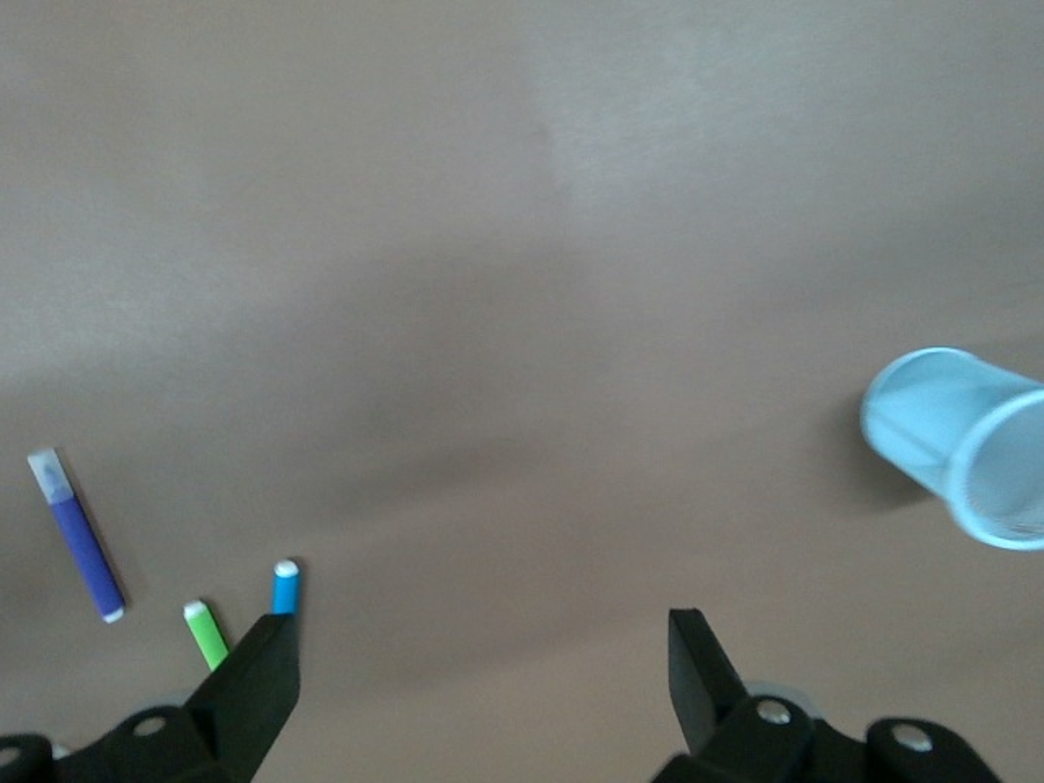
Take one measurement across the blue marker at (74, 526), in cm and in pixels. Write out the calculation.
Physical size ≈ 13.3 cm
Edges: (39, 452), (118, 618)
Apparent size = √((118 − 39)² + (618 − 452)²) = 184 px
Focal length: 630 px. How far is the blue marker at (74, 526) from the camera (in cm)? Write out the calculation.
Distance from the camera = focal length × physical size / apparent size = 630 × 13.3 / 184 = 45.5 cm
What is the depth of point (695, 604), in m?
0.45
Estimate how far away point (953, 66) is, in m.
0.35
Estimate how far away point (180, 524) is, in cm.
44.7
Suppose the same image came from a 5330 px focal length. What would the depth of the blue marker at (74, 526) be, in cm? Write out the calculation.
Distance from the camera = focal length × physical size / apparent size = 5330 × 13.3 / 184 = 385.3 cm
